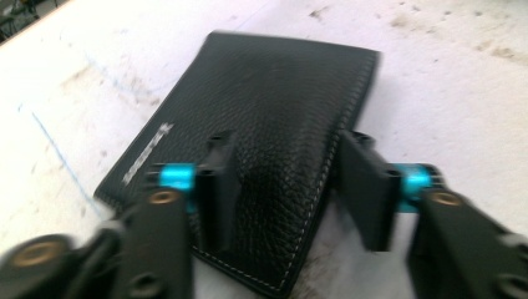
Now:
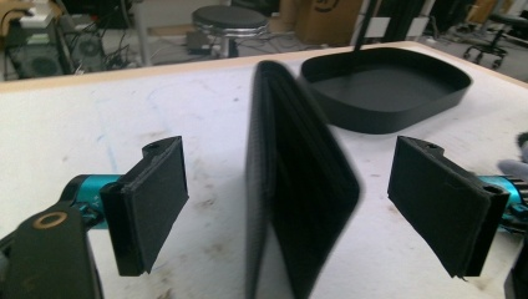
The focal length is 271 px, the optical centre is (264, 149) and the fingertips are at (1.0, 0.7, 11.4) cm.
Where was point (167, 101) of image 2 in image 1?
[81, 31]
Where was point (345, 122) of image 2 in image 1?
out of view
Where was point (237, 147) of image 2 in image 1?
[177, 41]
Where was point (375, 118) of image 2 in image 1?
out of view
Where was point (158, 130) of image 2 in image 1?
[81, 67]
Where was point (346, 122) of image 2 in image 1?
out of view
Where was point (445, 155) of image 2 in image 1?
out of view
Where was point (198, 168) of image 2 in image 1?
[138, 88]
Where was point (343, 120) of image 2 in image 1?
out of view
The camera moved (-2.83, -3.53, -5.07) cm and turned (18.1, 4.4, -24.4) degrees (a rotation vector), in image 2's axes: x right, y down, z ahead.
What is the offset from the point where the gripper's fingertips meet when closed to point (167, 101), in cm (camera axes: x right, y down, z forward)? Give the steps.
Same point in image 1: (81, 31)
Lens distortion: small
With the camera's turn undone = (81, 31) rotated by (-18.1, -4.4, 24.4) degrees = (118, 56)
Disparity in x = 118 - 167 = -49 px
Pixels from centre = 118 - 264 = -146 px
Depth = (focal length * move right - pixels from centre * move ahead) / disparity = (271 * (-2.83) - (-146) * (-5.07)) / (-49) = (-766.93 - 740.22) / (-49) = -1507.15 / (-49) = 30.8 cm
Right of the camera = (x - centre x) * depth / focal length = (167 - 264) * 30.8 / 271 = -11.0 cm
Down from the camera = (y - centre y) * depth / focal length = (101 - 149) * 30.8 / 271 = -5.5 cm
From the fingertips = (right, down, depth) - fingertips = (-11.0, -5.5, 30.8) - (1.0, 0.7, 11.4) = (-12.0, -6.2, 19.4) cm
Between the fingers? no
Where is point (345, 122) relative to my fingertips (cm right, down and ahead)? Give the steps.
Same point in image 1: out of view, so can't triangulate
Estimated depth: about 30.0 cm
Right of the camera = (x - centre x) * depth / focal length = (345 - 264) * 30.0 / 271 = 9.0 cm
Down from the camera = (y - centre y) * depth / focal length = (122 - 149) * 30.0 / 271 = -3.0 cm
From the fingertips = (right, down, depth) - fingertips = (9.0, -3.0, 30.0) - (1.0, 0.7, 11.4) = (8.0, -3.7, 18.6) cm
Between the fingers? no
